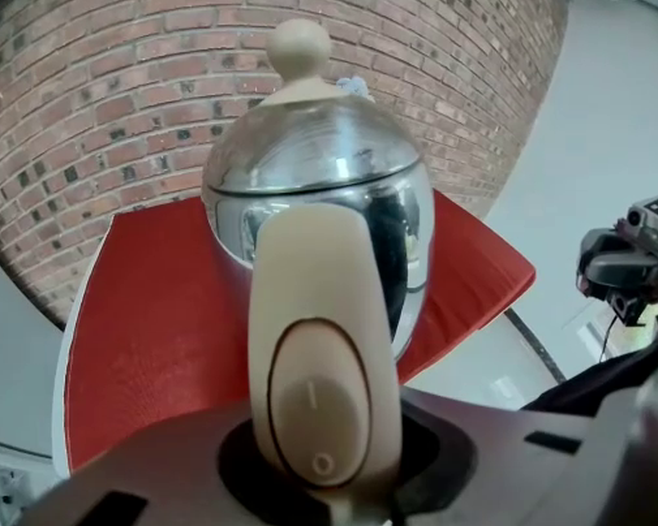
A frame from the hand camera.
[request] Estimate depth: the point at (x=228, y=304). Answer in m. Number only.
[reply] 0.275
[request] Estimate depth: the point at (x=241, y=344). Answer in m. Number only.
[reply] 0.234
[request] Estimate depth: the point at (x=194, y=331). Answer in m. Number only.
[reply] 0.235
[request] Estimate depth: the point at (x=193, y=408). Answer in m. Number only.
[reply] 0.165
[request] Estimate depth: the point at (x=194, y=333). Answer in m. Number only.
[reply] 0.232
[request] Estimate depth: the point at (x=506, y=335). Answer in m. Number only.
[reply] 1.108
